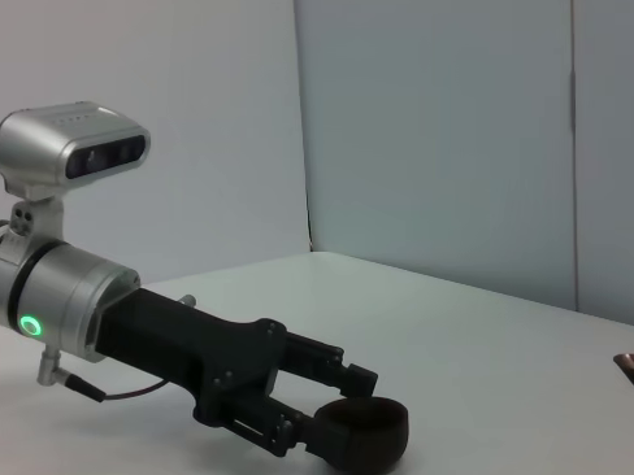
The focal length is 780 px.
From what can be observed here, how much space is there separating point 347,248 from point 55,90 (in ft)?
1.213

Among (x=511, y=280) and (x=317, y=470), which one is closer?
(x=317, y=470)

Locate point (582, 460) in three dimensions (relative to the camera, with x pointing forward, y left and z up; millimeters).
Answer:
(418, -141, -118)

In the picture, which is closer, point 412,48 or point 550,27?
point 550,27

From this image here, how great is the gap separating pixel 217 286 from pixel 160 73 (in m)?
0.238

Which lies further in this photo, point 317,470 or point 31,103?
point 31,103

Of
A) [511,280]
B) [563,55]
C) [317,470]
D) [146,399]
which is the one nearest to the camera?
[317,470]

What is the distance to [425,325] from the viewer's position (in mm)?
667

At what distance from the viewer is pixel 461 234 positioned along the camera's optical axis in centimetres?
79.1

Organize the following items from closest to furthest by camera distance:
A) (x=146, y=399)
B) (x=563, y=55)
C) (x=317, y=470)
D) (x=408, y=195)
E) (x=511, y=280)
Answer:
(x=317, y=470) → (x=146, y=399) → (x=563, y=55) → (x=511, y=280) → (x=408, y=195)

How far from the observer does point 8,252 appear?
1.399 ft

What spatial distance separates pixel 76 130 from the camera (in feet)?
1.339

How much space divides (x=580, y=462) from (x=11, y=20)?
64.4 cm

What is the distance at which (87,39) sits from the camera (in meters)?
0.808

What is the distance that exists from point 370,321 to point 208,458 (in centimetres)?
26.7

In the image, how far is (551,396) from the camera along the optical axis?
0.503 metres

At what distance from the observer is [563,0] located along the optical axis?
0.649m

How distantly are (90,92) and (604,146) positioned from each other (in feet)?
1.654

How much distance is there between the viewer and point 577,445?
0.433 meters

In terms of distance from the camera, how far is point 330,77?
91.1 centimetres

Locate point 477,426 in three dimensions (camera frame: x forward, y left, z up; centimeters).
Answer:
(46.5, -9.5, -11.2)

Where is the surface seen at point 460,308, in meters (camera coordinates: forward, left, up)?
(0.708, -0.130, -0.064)

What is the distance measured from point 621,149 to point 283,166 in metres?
0.436
